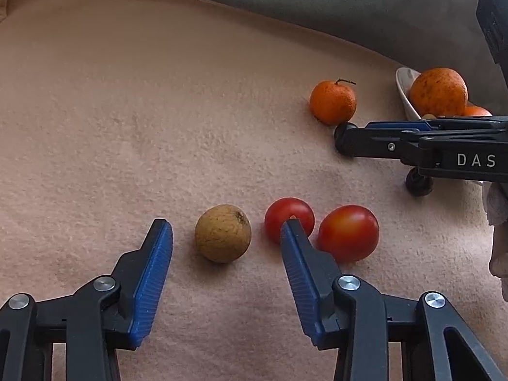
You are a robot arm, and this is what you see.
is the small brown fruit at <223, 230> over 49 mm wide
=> No
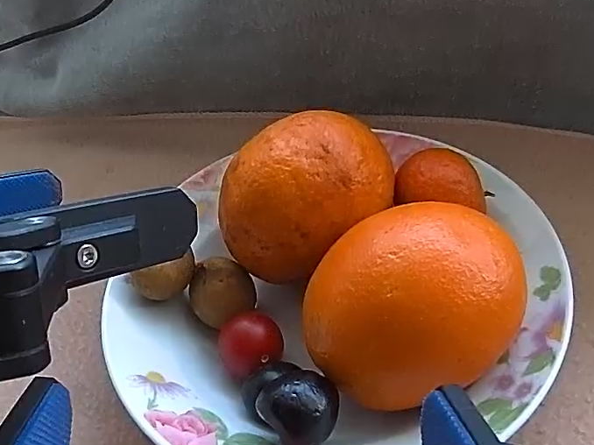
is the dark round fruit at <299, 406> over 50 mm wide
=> No
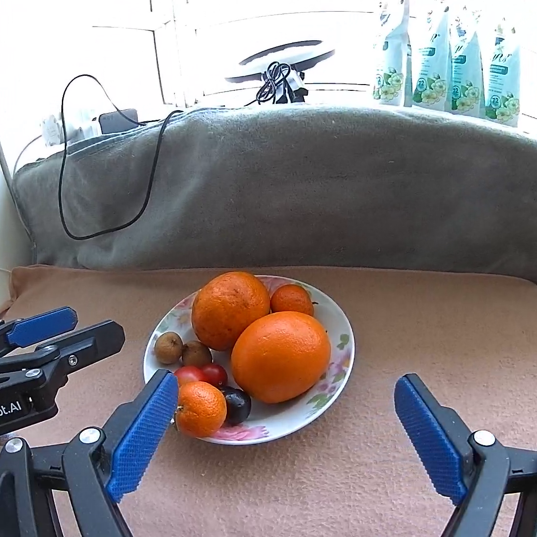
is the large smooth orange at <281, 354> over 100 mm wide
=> No
